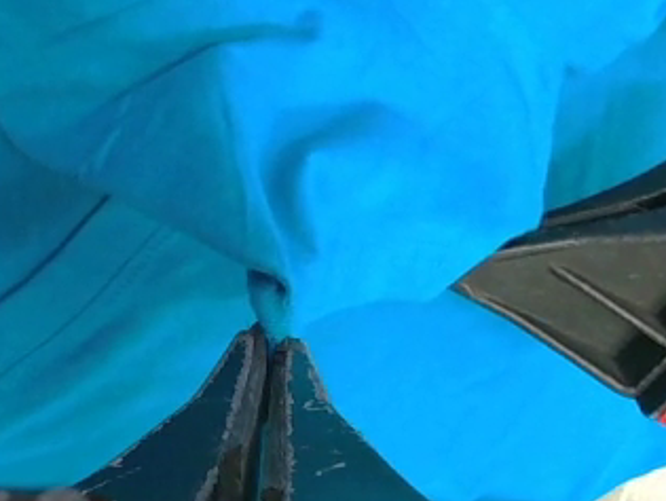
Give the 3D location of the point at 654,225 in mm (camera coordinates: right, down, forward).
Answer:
(100, -8, 259)

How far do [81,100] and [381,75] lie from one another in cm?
8.5

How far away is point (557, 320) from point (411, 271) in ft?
0.227

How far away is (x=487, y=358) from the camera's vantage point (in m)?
0.338

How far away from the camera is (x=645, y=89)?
0.355 metres

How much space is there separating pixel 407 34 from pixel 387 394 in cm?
13.2

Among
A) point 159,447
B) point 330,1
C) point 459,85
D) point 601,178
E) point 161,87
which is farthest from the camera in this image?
point 601,178

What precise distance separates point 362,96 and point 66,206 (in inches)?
3.36

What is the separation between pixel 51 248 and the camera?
206 mm

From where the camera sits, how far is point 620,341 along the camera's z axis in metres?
0.282

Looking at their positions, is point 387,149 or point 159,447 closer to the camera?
point 159,447

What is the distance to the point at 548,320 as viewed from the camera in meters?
0.279

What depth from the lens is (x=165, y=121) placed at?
0.200 meters

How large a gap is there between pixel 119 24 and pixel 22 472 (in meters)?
0.120

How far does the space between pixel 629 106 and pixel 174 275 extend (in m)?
0.218

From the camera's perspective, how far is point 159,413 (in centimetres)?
24.1

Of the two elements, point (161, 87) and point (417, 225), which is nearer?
point (161, 87)

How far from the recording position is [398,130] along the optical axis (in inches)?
9.19

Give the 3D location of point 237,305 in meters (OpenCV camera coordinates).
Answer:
(-0.029, 0.017, 0.249)

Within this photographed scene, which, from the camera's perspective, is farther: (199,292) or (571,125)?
(571,125)

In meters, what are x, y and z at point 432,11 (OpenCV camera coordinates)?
(0.029, -0.070, 0.244)

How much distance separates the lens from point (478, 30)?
0.828 ft

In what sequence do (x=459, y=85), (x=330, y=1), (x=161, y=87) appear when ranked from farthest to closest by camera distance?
(x=459, y=85) > (x=330, y=1) > (x=161, y=87)
